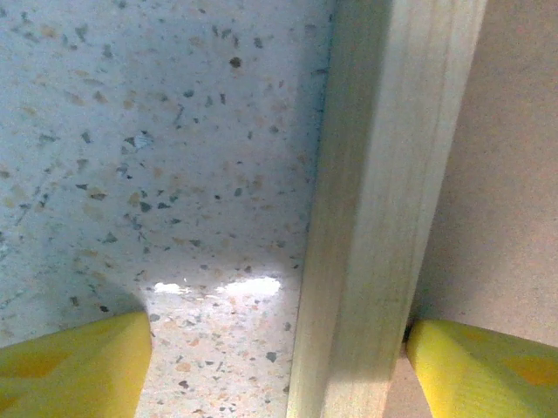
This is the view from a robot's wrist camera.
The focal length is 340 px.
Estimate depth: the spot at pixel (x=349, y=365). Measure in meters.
0.079 m

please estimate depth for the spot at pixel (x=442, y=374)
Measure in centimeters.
8.0 cm

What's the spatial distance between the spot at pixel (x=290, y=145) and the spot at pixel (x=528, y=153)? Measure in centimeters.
6.4 cm

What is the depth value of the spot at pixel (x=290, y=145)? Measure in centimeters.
8.4 cm

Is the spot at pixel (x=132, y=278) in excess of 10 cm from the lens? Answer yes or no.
no

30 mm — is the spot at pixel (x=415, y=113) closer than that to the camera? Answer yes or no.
no

